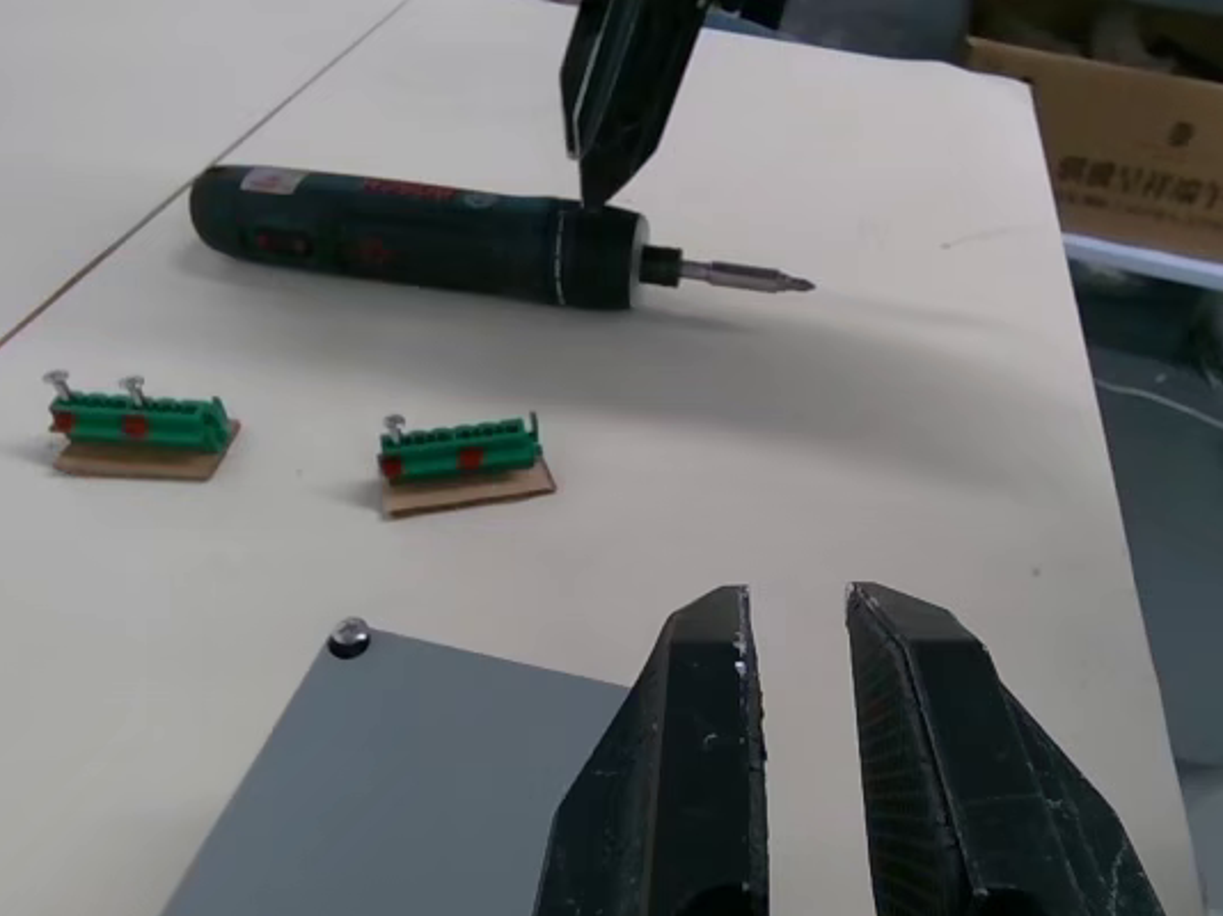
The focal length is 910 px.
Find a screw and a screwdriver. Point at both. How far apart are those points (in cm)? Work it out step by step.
Screw: at (349, 644), depth ~ 17.1 cm
Screwdriver: at (399, 232), depth ~ 32.2 cm
Gap in the image plane ~ 13.7 cm
Depth gap = 32.2 - 17.1 = 15.1 cm
Straight-line distance = sqrt(gap in the image plane**2 + depth gap**2) = sqrt(13.7**2 + 15.1**2) = 20.4 cm
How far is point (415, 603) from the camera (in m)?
0.248
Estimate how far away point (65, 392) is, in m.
0.258
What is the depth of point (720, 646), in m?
0.077
